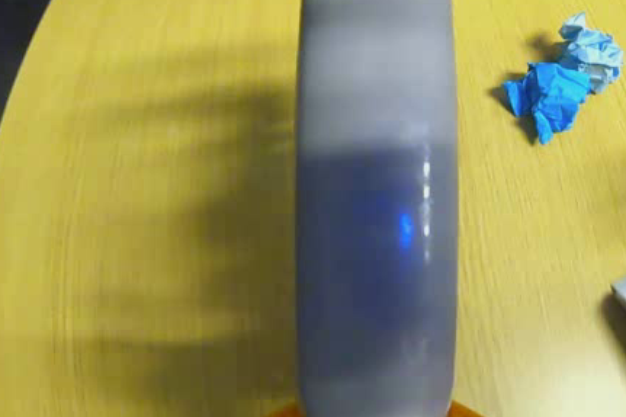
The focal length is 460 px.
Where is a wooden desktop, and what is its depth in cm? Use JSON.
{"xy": [144, 237], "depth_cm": 22.9}
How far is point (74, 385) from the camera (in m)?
0.194
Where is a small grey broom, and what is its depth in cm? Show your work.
Location: (374, 208)
Edges: (297, 321), (455, 321)
Apparent size = 455 - 297 = 158 px
Actual size ~ 3.7 cm
Depth = focal length * actual size / apparent size = 460 * 3.7 / 158 = 10.8 cm
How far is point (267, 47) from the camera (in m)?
0.280
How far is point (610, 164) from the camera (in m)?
0.246
